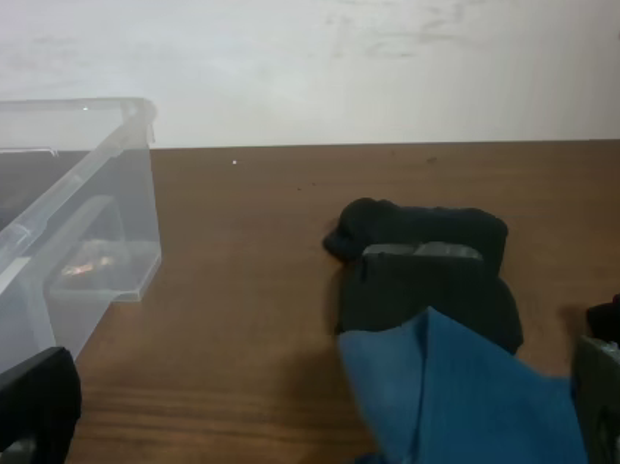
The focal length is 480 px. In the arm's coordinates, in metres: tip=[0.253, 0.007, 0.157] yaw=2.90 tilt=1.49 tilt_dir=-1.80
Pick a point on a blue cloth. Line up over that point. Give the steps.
Blue cloth: pixel (469, 391)
Where the gripper would land: below the picture
Offset right in the picture ~ 0.067 m
Offset up in the picture ~ 0.071 m
Picture right, in the arm's axes = (cos(yaw), sin(yaw)) = (cos(2.90), sin(2.90)) = (-0.971, 0.239)
Picture up, in the arm's axes = (-sin(yaw), cos(yaw)) = (-0.239, -0.971)
Move = offset right * picture right + offset up * picture up = 0.067 * (-0.971, 0.239) + 0.071 * (-0.239, -0.971) = (-0.082, -0.053) m
Target = tip + move = (0.253, 0.007) + (-0.082, -0.053) = (0.171, -0.046) m
Length of the move = sqrt((-0.082)**2 + (-0.053)**2) = 0.098 m
Lined up already (within 0.02 m)? 0.098 >= 0.02, so no
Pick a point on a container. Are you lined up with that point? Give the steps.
Container: pixel (31, 251)
Where the gripper would land: below the picture
Offset right in the picture ~ -0.135 m
Offset up in the picture ~ 0.120 m
Picture right, in the arm's axes = (cos(yaw), sin(yaw)) = (cos(2.90), sin(2.90)) = (-0.971, 0.239)
Picture up, in the arm's axes = (-sin(yaw), cos(yaw)) = (-0.239, -0.971)
Move = offset right * picture right + offset up * picture up = -0.135 * (-0.971, 0.239) + 0.120 * (-0.239, -0.971) = (0.102, -0.149) m
Target = tip + move = (0.253, 0.007) + (0.102, -0.149) = (0.355, -0.142) m
Length of the move = sqrt(0.102**2 + (-0.149)**2) = 0.181 m
Lined up (within 0.02 m)? 0.181 >= 0.02, so no
